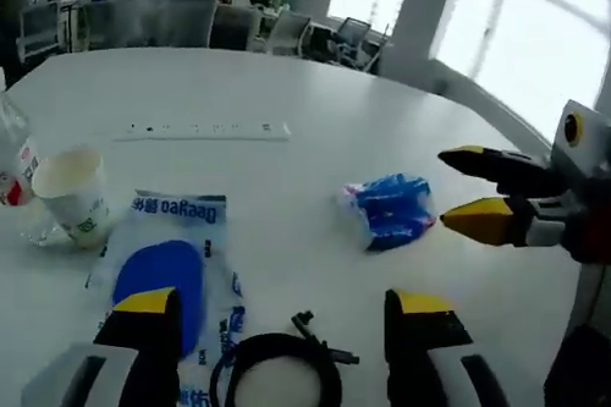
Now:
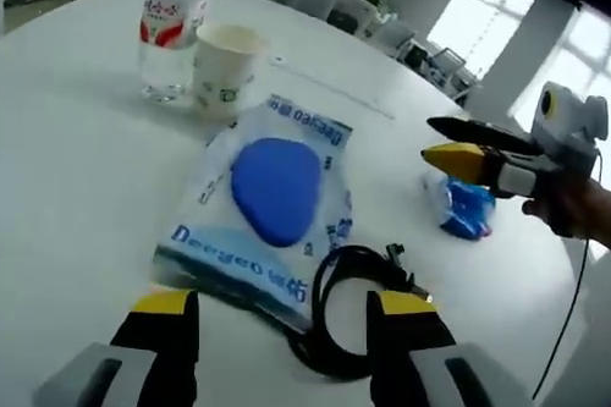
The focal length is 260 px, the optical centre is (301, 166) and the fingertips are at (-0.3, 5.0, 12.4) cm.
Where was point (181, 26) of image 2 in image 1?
[17, 184]
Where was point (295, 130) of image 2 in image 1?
[165, 226]
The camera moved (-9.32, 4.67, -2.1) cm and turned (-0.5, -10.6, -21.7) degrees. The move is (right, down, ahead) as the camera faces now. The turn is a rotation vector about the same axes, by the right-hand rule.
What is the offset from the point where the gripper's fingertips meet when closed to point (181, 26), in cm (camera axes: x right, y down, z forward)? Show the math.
Match in image 1: (17, 184)
Lens distortion: too large to triangulate
Depth ≈ 18.4 cm
Right of the camera ≈ -10.4 cm
Down from the camera ≈ -12.2 cm
Offset = (right, down, depth) - fingertips = (-10.4, -12.2, 18.4) - (-0.3, 5.0, 12.4) = (-10.1, -17.2, 6.0) cm
Between the fingers? no
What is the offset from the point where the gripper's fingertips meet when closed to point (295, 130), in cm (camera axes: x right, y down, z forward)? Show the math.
Match in image 1: (165, 226)
Lens distortion: too large to triangulate
Depth ≈ 25.9 cm
Right of the camera = (x - centre x) × depth / focal length = (295 - 301) × 25.9 / 260 = -0.6 cm
Down from the camera = (y - centre y) × depth / focal length = (130 - 166) × 25.9 / 260 = -3.6 cm
Offset = (right, down, depth) - fingertips = (-0.6, -3.6, 25.9) - (-0.3, 5.0, 12.4) = (-0.3, -8.6, 13.5) cm
Between the fingers? no
